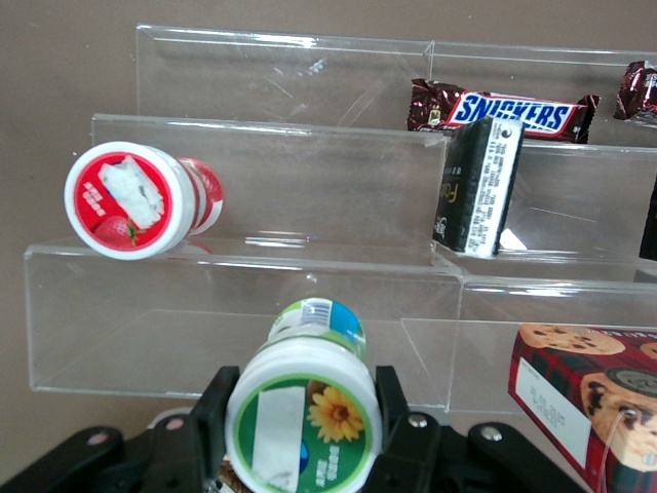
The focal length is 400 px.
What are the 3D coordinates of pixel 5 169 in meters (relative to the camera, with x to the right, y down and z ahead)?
(-0.287, -0.068, 0.343)

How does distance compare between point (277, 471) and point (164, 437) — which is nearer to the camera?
point (164, 437)

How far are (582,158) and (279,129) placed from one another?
0.215 m

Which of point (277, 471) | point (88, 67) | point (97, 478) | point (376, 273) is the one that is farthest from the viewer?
point (88, 67)

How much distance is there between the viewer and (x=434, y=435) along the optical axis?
0.324 feet

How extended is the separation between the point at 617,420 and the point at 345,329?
108 millimetres

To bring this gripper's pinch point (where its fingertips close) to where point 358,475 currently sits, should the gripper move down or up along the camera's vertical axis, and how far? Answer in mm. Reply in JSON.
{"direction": "down", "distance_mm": 24}

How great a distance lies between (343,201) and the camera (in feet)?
0.892

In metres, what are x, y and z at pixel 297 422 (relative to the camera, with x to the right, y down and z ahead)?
(-0.012, 0.058, 0.131)

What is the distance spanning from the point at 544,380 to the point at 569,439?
2.6 centimetres

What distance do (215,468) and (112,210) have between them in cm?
12.4

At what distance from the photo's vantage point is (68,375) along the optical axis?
21.4 centimetres

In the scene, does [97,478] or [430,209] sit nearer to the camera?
[97,478]

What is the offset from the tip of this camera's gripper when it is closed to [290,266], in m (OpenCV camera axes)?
(-0.013, -0.043, 0.058)

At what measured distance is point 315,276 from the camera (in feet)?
0.699

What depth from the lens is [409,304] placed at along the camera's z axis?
21.4cm

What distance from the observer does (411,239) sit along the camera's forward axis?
0.907ft

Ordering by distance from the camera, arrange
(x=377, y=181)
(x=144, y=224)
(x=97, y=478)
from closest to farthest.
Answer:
(x=97, y=478), (x=144, y=224), (x=377, y=181)

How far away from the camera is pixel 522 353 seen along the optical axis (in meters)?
0.202

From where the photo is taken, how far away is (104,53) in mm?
332

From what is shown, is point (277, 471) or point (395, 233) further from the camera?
point (395, 233)

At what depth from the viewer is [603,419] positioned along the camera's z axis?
0.143 metres

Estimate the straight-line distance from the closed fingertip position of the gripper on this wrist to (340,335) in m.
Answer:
0.024

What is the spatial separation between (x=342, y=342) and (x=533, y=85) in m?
0.309

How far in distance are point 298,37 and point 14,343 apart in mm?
379

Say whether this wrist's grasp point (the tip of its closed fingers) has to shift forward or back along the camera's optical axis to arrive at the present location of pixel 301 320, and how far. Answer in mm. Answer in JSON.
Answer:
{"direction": "forward", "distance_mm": 25}

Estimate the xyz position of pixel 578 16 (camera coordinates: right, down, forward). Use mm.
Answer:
(210, -197, 335)
